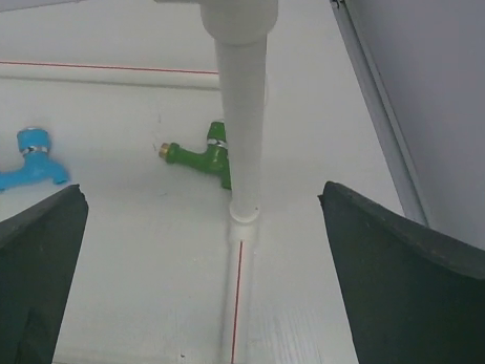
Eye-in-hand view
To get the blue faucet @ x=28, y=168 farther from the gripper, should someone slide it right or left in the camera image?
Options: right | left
left
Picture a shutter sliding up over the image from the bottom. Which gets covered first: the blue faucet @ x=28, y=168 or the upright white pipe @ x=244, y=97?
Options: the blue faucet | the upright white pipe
the blue faucet
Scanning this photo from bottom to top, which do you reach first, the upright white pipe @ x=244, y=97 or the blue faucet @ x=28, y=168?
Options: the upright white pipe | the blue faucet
the blue faucet
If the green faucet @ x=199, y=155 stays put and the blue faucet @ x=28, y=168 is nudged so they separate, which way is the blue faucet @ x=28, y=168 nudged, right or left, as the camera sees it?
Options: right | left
left
